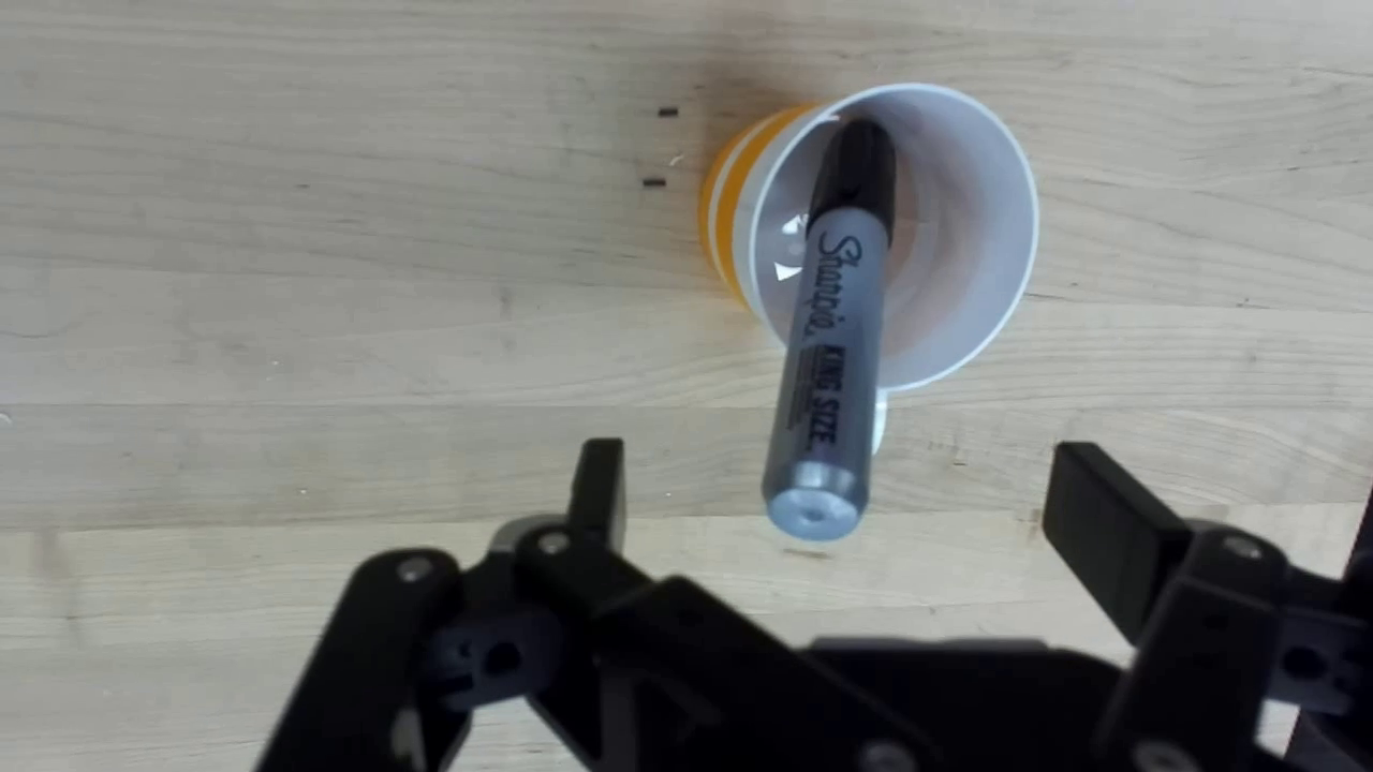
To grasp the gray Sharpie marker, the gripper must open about 2 centimetres.
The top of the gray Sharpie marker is 13 centimetres above the table.
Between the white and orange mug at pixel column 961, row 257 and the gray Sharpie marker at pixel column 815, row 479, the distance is 10 centimetres.
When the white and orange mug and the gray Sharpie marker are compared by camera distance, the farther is the white and orange mug.
